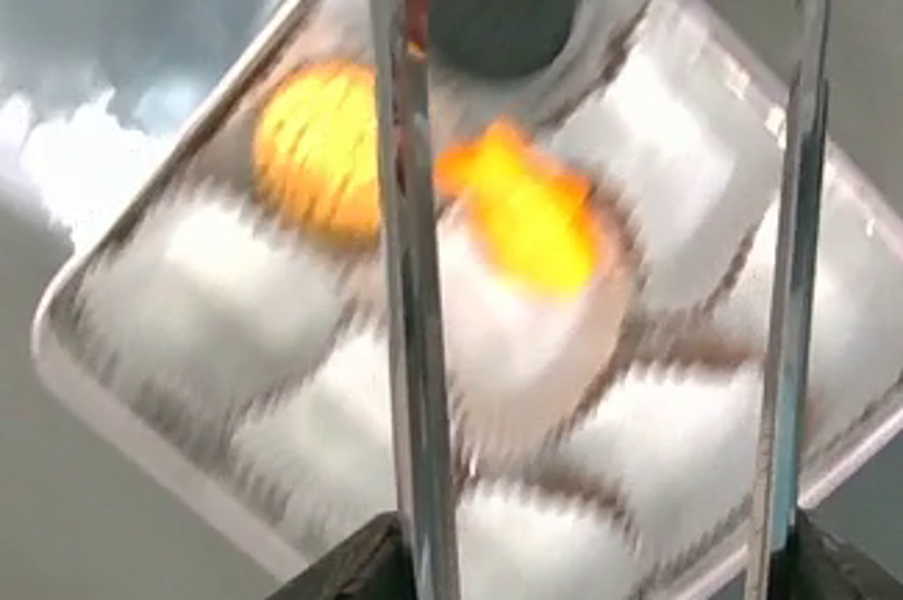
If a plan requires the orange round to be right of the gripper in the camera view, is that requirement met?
No.
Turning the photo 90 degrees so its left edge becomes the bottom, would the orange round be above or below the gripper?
Below.
